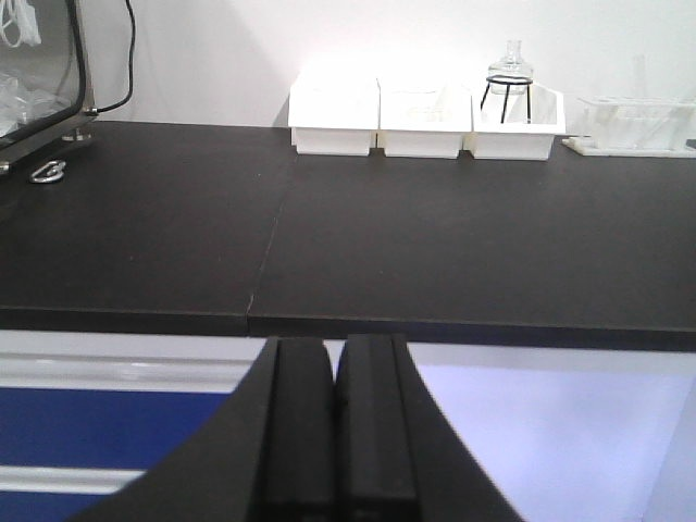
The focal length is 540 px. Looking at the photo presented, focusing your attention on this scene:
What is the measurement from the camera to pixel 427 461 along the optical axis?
7.7cm

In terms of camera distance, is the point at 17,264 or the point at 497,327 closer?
the point at 497,327

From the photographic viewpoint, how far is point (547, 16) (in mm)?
1024

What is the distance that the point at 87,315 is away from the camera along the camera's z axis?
1.545ft

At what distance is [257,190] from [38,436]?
38.7 cm

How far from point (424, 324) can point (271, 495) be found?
0.400 m

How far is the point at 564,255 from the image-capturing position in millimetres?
586

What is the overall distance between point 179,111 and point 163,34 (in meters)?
0.149

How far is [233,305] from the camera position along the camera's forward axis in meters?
0.479

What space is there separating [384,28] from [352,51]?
0.073m

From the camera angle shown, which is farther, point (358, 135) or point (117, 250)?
point (358, 135)

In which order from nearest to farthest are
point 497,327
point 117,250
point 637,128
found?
point 497,327
point 117,250
point 637,128

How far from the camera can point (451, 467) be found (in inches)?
3.01

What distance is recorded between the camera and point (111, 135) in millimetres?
1014

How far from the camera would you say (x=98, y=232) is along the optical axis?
2.005 ft

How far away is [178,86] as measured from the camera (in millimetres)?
1088

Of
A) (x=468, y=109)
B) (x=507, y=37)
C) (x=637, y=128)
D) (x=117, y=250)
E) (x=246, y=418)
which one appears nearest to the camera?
(x=246, y=418)

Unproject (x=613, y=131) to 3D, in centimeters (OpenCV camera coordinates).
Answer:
(51.1, -19.5, 98.0)

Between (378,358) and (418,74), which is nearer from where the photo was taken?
(378,358)

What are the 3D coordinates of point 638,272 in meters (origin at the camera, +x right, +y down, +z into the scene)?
(0.315, 0.035, 0.554)

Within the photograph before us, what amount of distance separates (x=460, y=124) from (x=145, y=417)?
0.651 metres

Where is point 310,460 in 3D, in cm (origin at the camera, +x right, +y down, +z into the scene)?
(-0.3, 3.4, 8.3)

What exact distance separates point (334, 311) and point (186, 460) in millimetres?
400
